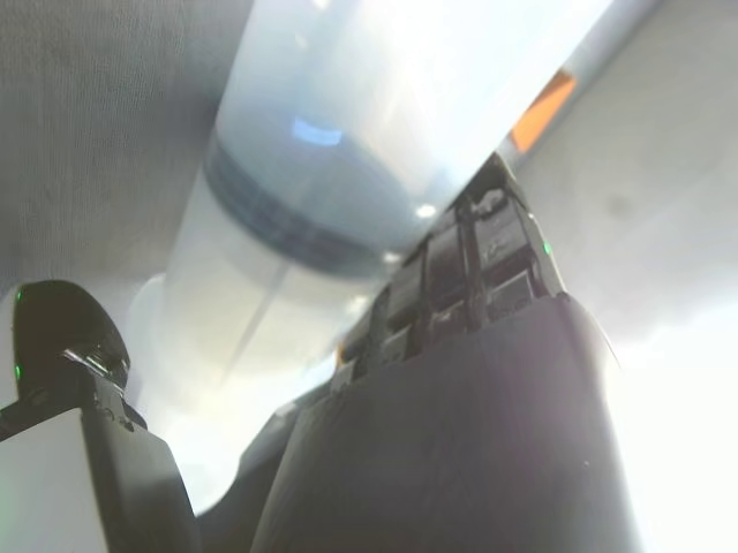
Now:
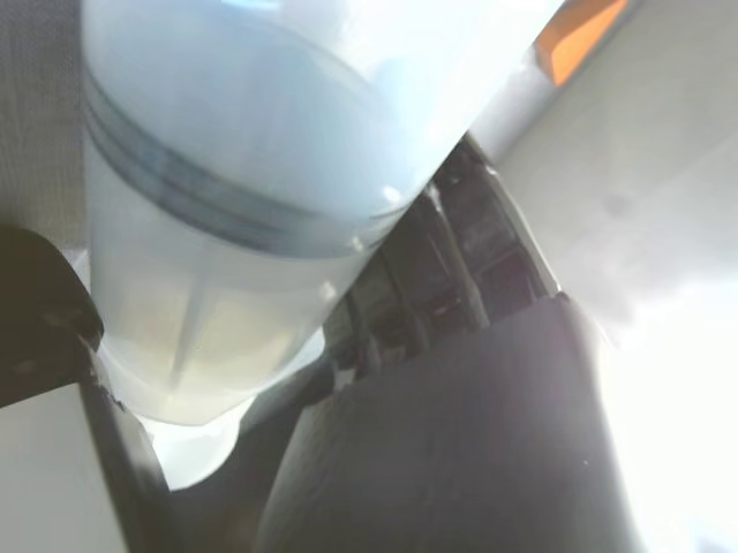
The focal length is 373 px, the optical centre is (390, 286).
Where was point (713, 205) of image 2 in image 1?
[674, 251]
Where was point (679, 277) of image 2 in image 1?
[649, 317]
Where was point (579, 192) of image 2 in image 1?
[552, 238]
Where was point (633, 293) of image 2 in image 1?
[607, 332]
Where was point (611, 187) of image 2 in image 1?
[581, 233]
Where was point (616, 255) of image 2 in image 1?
[589, 296]
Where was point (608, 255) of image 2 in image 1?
[581, 296]
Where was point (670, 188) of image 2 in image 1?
[634, 235]
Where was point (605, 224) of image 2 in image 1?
[578, 267]
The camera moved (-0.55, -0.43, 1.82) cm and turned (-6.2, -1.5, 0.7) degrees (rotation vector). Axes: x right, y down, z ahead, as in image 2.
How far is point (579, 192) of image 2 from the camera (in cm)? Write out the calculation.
Same point in image 1: (552, 238)
Lens distortion: small
With the camera's turn undone = (552, 238) rotated by (6.2, 1.5, -0.7) degrees = (566, 193)
Parallax in x = 566 - 579 = -13 px
Pixels from centre = 566 - 390 = 176 px
Depth = (focal length * move right - pixels from centre * move ahead) / parallax = (373 * (-0.55) - 176 * 1.82) / (-13) = (-205.15 - 320.32) / (-13) = -525.47 / (-13) = 40.4 cm
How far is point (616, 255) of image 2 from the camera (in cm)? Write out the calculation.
Same point in image 1: (589, 296)
Lens distortion: small
With the camera's turn undone = (589, 296) rotated by (6.2, 1.5, -0.7) degrees = (602, 253)
Parallax in x = 602 - 616 = -14 px
Pixels from centre = 602 - 390 = 212 px
Depth = (focal length * move right - pixels from centre * move ahead) / parallax = (373 * (-0.55) - 212 * 1.82) / (-14) = (-205.15 - 385.84) / (-14) = -590.99 / (-14) = 42.2 cm
